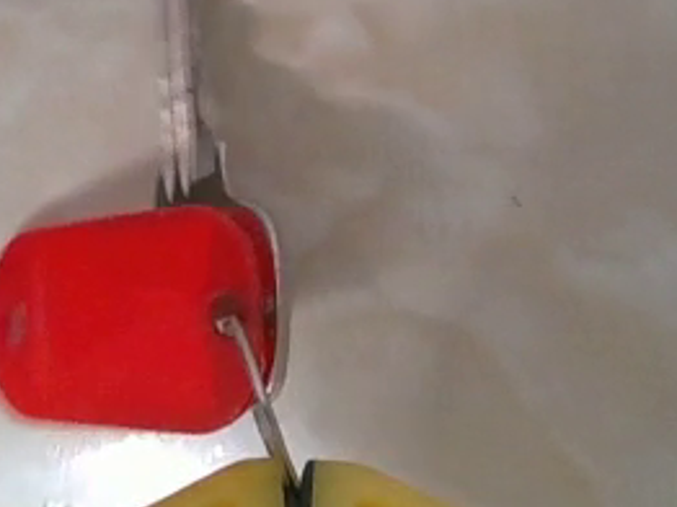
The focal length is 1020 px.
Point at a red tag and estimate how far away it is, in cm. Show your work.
Pixel: (102, 306)
Endpoints: (131, 215), (131, 428)
Size in the image = 428 - 215 = 213 px
Actual size ≈ 2.1 cm
Distance = focal length · actual size / size in the image = 1020 · 2.1 / 213 = 10.1 cm
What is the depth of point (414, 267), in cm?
11.1
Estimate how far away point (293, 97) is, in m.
0.113
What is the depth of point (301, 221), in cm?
11.4
